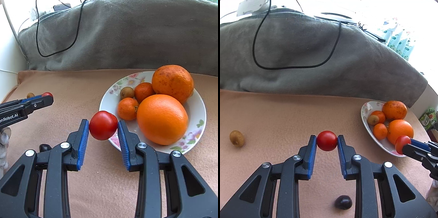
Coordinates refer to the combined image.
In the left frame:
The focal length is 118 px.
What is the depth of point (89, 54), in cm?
27.1
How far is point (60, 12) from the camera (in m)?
0.235
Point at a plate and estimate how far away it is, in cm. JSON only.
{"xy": [198, 110], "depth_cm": 13.9}
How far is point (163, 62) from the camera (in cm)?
23.3
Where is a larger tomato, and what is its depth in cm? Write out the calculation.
Position in the image: (103, 125)
Endpoints: (90, 119), (115, 132)
Apparent span = √((115 - 90)² + (132 - 119)²) = 28 px
Physical span ≈ 3.0 cm
Depth = focal length · physical span / apparent span = 118 · 3.0 / 28 = 12.6 cm
